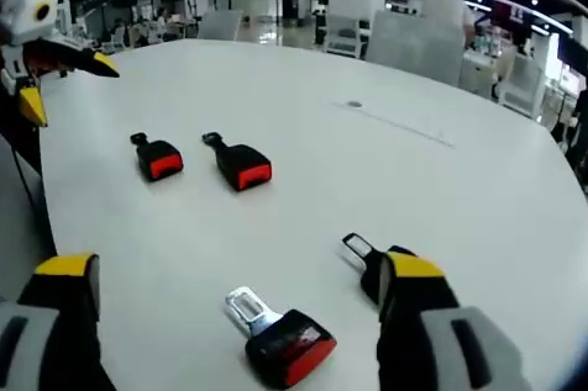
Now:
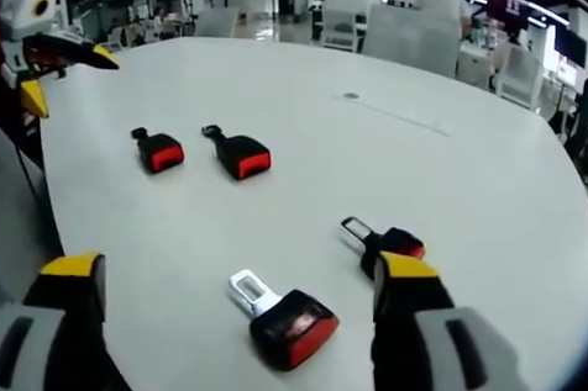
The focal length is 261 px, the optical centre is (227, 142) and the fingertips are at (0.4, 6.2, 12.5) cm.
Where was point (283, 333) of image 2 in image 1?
[280, 353]
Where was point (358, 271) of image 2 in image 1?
[358, 291]
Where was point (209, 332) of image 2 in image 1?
[205, 345]
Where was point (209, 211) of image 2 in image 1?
[207, 223]
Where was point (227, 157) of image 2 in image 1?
[227, 167]
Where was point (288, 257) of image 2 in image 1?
[287, 274]
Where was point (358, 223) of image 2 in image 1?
[359, 240]
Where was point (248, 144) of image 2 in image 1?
[249, 154]
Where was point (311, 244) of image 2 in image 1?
[311, 262]
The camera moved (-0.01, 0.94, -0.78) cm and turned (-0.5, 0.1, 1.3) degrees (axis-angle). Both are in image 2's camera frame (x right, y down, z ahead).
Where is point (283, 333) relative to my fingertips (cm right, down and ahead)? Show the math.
In image 1: (280, 353)
Lens distortion: too large to triangulate
Depth by eye ≈ 13.0 cm
Right of the camera ≈ 3.5 cm
Down from the camera ≈ 12.1 cm
Offset = (right, down, depth) − fingertips = (3.5, 12.1, 13.0) − (0.4, 6.2, 12.5) = (3.1, 5.9, 0.5) cm
If I closed now, would that point be between the fingertips? no
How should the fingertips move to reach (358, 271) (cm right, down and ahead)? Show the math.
In image 1: (358, 291)
Lens distortion: too large to triangulate
Depth by eye ≈ 18.8 cm
Right of the camera ≈ 11.5 cm
Down from the camera ≈ 11.4 cm
Offset = (right, down, depth) − fingertips = (11.5, 11.4, 18.8) − (0.4, 6.2, 12.5) = (11.1, 5.2, 6.3) cm
If I closed now, would that point be between the fingertips? no
